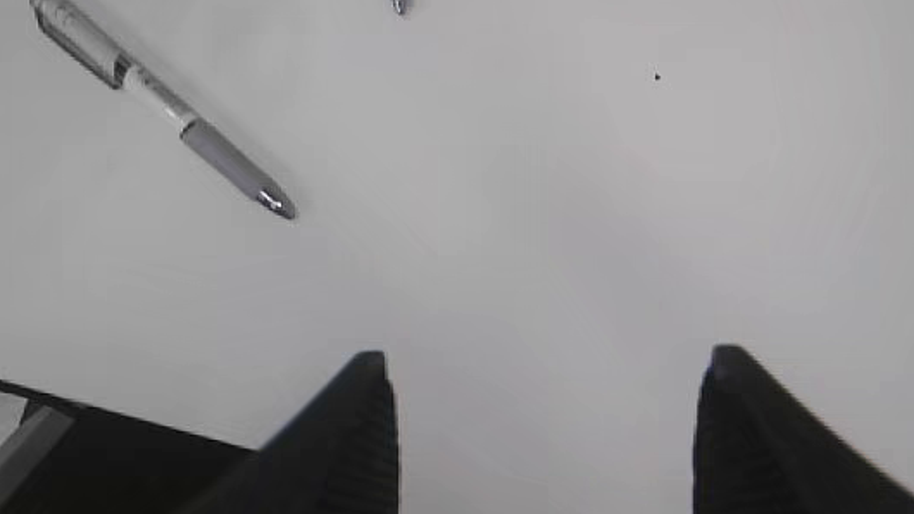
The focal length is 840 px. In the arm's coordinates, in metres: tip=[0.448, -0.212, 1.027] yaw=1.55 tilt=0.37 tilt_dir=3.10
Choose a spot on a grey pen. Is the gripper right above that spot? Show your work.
Grey pen: at (62, 21)
Spot straight below the gripper: (528, 224)
Offset right in the picture ≈ -0.193 m
Offset up in the picture ≈ 0.085 m
Picture right, in the arm's axes = (cos(yaw), sin(yaw)) = (cos(1.55), sin(1.55)) = (0.021, 1.000)
Picture up, in the arm's axes = (-sin(yaw), cos(yaw)) = (-1.000, 0.021)
Move = offset right * picture right + offset up * picture up = -0.193 * (0.021, 1.000) + 0.085 * (-1.000, 0.021) = (-0.089, -0.191) m
Goal = tip + move = (0.448, -0.212) + (-0.089, -0.191) = (0.359, -0.403) m
Distance to move = sqrt((-0.089)^2 + (-0.191)^2) = 0.211 m
Lined up (within 0.02 m)? 0.211 >= 0.02, so no
